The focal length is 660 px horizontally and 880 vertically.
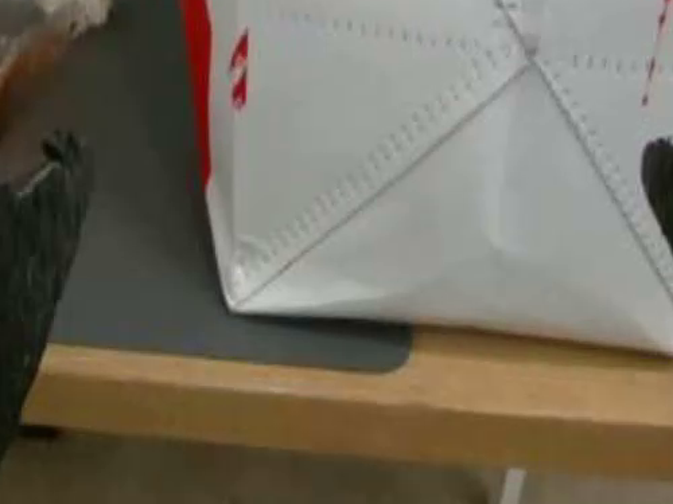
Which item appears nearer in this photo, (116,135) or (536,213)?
(536,213)

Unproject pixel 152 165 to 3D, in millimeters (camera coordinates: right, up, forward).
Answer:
(-99, 35, 352)

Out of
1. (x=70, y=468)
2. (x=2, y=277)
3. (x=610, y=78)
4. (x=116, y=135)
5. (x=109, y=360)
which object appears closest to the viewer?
(x=2, y=277)

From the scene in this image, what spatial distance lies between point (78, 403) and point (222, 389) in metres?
0.057

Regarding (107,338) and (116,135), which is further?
(116,135)

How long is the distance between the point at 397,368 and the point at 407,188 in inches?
2.26

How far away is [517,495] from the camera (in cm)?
116.9

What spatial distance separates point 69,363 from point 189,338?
0.046 m

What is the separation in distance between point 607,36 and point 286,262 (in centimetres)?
13.2

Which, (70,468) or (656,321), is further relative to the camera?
(70,468)

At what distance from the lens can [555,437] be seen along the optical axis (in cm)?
26.3

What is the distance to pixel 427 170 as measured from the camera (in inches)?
9.44

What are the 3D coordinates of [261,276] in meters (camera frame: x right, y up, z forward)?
(-0.030, -0.007, 0.267)

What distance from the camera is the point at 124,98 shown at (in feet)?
1.316

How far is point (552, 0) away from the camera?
0.703 ft

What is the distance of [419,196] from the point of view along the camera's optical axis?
244 mm

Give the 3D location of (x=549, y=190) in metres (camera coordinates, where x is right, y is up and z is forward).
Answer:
(0.077, 0.017, 0.239)

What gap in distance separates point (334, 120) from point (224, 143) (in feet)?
0.156

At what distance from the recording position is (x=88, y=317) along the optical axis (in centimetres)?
27.2

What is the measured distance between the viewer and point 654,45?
0.219 m

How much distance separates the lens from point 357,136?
23.8 centimetres

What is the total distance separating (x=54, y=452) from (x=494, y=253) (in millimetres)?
1106

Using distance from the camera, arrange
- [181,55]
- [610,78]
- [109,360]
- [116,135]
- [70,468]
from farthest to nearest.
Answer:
[70,468]
[181,55]
[116,135]
[109,360]
[610,78]
